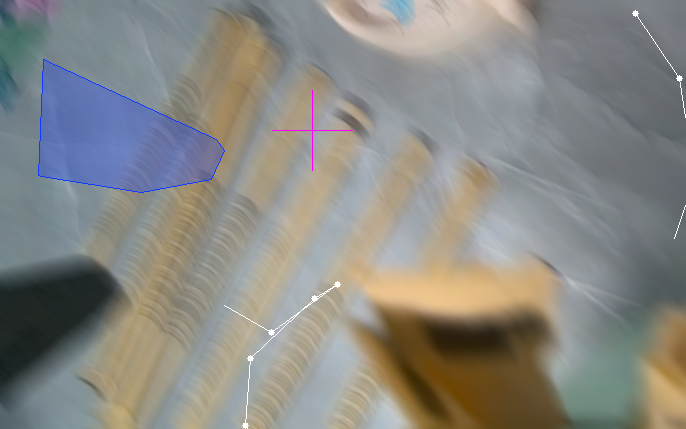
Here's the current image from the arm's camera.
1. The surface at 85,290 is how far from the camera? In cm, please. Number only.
14
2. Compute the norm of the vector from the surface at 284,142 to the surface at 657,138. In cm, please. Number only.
21
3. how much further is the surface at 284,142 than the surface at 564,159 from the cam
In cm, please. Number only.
10
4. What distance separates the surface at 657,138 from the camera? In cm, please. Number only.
22
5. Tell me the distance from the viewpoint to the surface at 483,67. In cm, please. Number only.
28
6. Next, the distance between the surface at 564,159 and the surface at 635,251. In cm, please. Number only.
5
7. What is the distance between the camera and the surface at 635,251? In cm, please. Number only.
23
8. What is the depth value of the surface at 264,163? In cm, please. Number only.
35
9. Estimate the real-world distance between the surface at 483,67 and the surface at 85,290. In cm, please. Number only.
20
